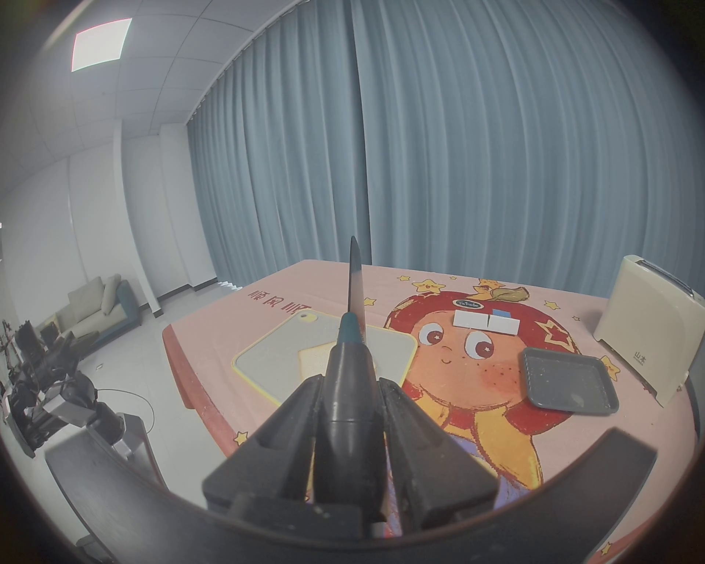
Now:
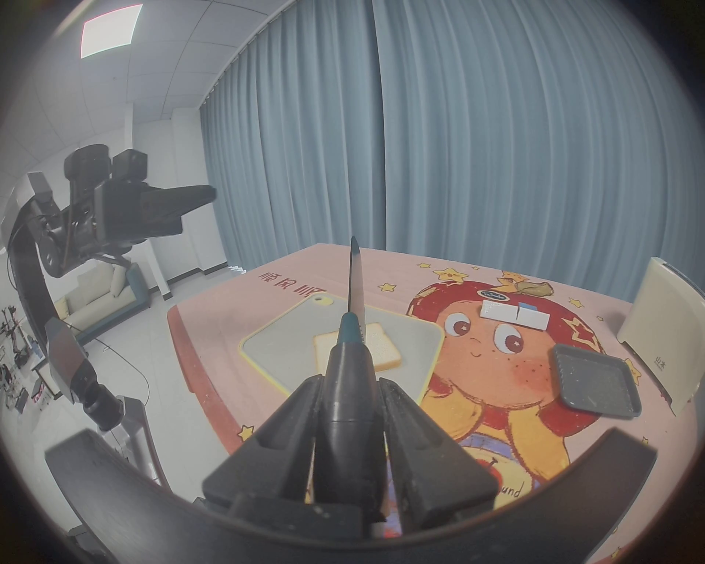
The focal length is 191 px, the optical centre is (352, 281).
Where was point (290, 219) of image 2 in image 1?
[278, 235]
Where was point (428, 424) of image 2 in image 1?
on the gripper
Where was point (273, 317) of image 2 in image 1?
[262, 334]
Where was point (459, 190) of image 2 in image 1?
[439, 201]
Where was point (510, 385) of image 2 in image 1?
[478, 388]
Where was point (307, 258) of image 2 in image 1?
[294, 275]
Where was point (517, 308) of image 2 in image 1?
[487, 316]
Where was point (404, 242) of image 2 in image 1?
[388, 255]
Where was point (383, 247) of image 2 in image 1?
[369, 261]
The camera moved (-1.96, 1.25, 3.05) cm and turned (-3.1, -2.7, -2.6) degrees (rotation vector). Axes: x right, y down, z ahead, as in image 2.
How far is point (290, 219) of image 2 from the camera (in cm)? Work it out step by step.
Same point in image 1: (278, 235)
Lens distortion: small
Corrected for the turn = (278, 235) rotated by (3.1, 2.7, 2.6) degrees = (290, 222)
Disparity in y = 222 − 219 = 3 px, too small to triangulate
Depth by eye ≈ 159.5 cm
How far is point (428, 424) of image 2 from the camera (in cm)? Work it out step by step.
Same point in image 1: it moves with the camera, so can't triangulate
Depth by eye ≈ 5.4 cm
